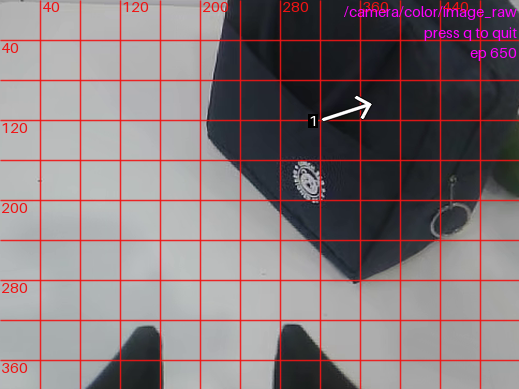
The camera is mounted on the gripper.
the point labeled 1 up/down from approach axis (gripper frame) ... 25 millimeters up
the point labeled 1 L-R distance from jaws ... 95 millimeters to the right
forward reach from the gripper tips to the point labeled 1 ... 230 millimeters
